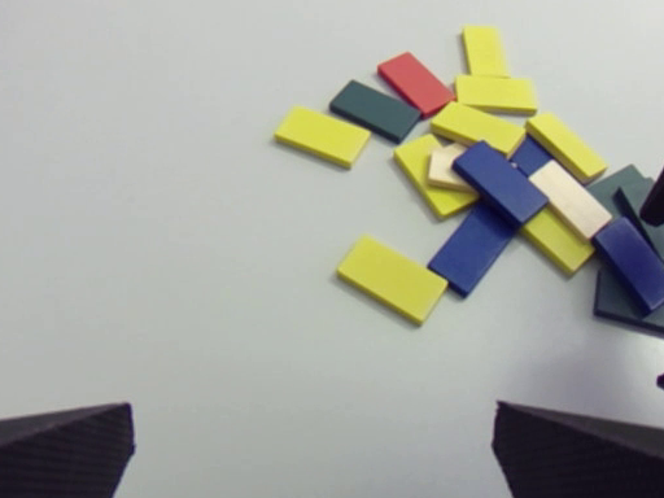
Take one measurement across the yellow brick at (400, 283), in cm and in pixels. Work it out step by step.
Actual size: about 4.1 cm
Endpoints: (349, 252), (435, 304)
Apparent size = sqrt((435 - 349)^2 + (304 - 252)^2) = 100 px
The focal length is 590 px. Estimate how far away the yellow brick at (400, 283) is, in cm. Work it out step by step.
Distance = focal length * actual size / apparent size = 590 * 4.1 / 100 = 24.2 cm
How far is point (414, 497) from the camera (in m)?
0.20
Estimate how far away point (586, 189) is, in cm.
25.1
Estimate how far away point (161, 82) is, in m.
0.31
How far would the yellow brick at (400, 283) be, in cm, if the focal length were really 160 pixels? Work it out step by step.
Distance = focal length * actual size / apparent size = 160 * 4.1 / 100 = 6.6 cm
